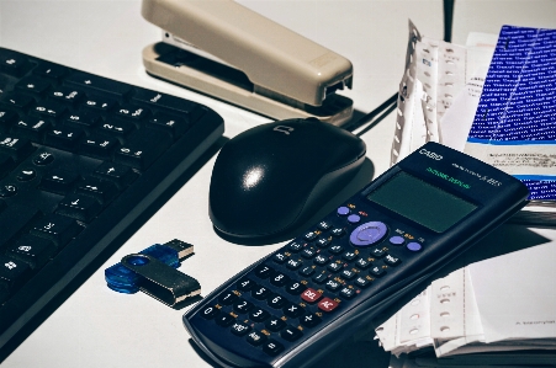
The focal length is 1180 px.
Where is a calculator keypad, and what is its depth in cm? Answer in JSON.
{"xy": [310, 281], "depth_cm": 59.9}
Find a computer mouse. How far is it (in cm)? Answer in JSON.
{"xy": [280, 176], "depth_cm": 65.3}
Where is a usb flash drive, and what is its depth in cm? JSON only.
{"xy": [154, 251], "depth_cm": 64.9}
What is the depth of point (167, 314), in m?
0.619
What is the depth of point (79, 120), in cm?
71.4
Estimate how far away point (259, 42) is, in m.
0.757
